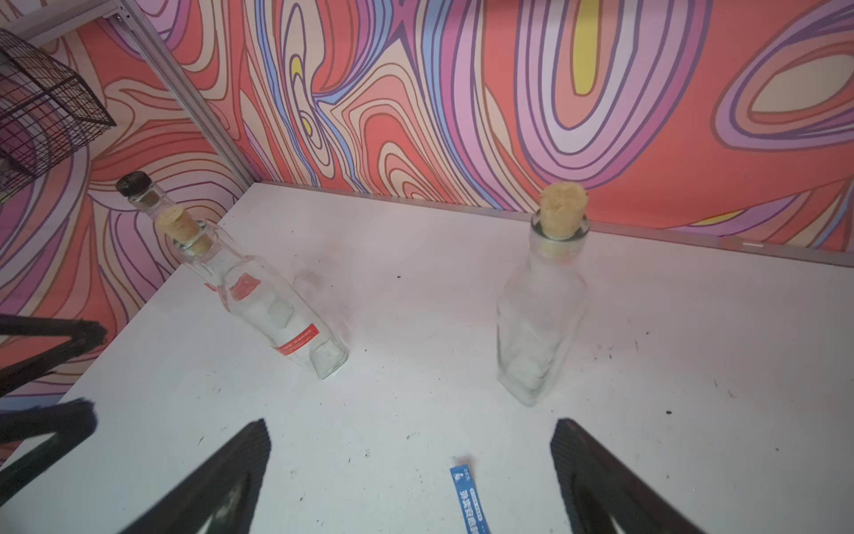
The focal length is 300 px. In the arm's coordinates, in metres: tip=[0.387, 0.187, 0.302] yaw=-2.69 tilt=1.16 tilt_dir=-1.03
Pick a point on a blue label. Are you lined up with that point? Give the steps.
Blue label: pixel (467, 494)
Spot straight below the gripper: (466, 501)
Error right in the picture: about 0.001 m
Error up in the picture: about 0.006 m
Picture right, in the arm's axes = (cos(yaw), sin(yaw)) = (cos(-2.69), sin(-2.69)) = (-0.900, -0.436)
Picture up, in the arm's axes = (-sin(yaw), cos(yaw)) = (0.436, -0.900)
Move = error right * picture right + error up * picture up = 0.001 * (-0.900, -0.436) + 0.006 * (0.436, -0.900) = (0.002, -0.006) m
Goal = tip + move = (0.387, 0.187) + (0.002, -0.006) = (0.389, 0.181) m
Length of the move = sqrt(0.002^2 + (-0.006)^2) = 0.006 m
Lined up (within 0.02 m)? 0.006 < 0.02, so yes
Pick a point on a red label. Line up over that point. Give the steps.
Red label: pixel (309, 332)
Spot straight below the gripper: (466, 501)
Error right in the picture: about -0.166 m
Error up in the picture: about 0.147 m
Picture right, in the arm's axes = (cos(yaw), sin(yaw)) = (cos(-2.69), sin(-2.69)) = (-0.900, -0.436)
Picture up, in the arm's axes = (-sin(yaw), cos(yaw)) = (0.436, -0.900)
Move = error right * picture right + error up * picture up = -0.166 * (-0.900, -0.436) + 0.147 * (0.436, -0.900) = (0.213, -0.060) m
Goal = tip + move = (0.387, 0.187) + (0.213, -0.060) = (0.600, 0.127) m
Length of the move = sqrt(0.213^2 + (-0.060)^2) = 0.221 m
Lined up before the move (within 0.02 m)? 0.221 >= 0.02, so no
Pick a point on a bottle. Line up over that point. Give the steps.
Bottle: pixel (256, 293)
Spot straight below the gripper: (466, 501)
Error right in the picture: about -0.180 m
Error up in the picture: about 0.144 m
Picture right, in the arm's axes = (cos(yaw), sin(yaw)) = (cos(-2.69), sin(-2.69)) = (-0.900, -0.436)
Picture up, in the arm's axes = (-sin(yaw), cos(yaw)) = (0.436, -0.900)
Move = error right * picture right + error up * picture up = -0.180 * (-0.900, -0.436) + 0.144 * (0.436, -0.900) = (0.225, -0.051) m
Goal = tip + move = (0.387, 0.187) + (0.225, -0.051) = (0.612, 0.136) m
Length of the move = sqrt(0.225^2 + (-0.051)^2) = 0.231 m
Lined up before the move (within 0.02 m)? 0.231 >= 0.02, so no
